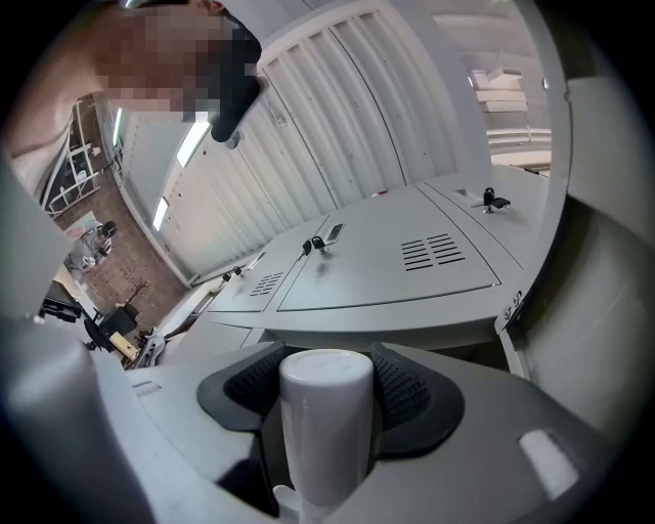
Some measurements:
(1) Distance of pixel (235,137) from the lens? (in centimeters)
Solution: 96.1
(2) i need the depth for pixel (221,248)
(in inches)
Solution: 95.9
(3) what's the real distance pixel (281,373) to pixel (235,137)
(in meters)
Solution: 1.616
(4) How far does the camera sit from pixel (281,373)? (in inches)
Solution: 2.8
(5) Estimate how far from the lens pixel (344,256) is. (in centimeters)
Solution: 24.7
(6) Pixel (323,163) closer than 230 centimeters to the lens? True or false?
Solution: true
